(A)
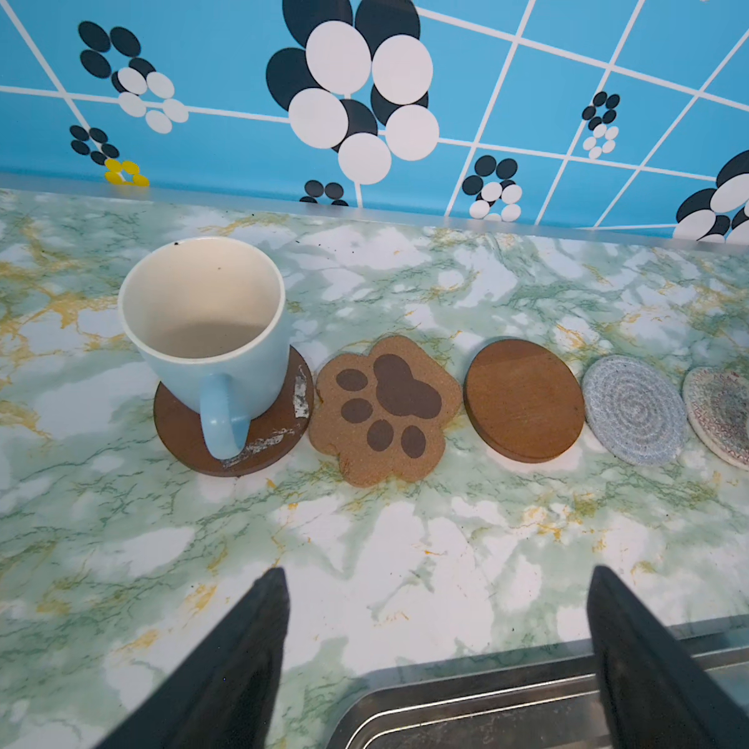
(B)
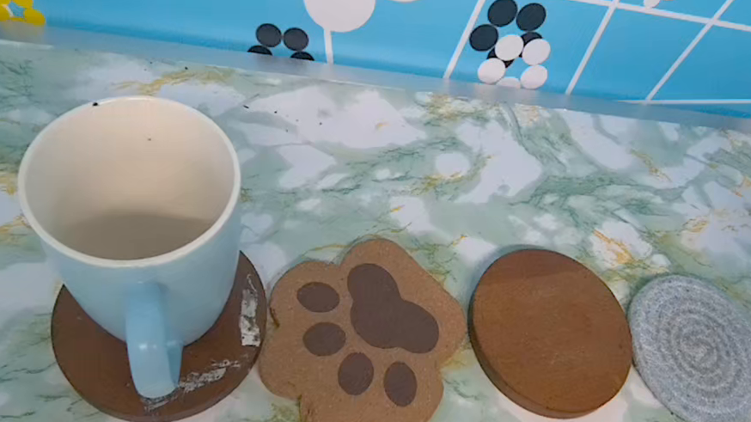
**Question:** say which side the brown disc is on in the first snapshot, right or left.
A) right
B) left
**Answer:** A)

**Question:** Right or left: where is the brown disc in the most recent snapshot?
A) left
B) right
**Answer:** B)

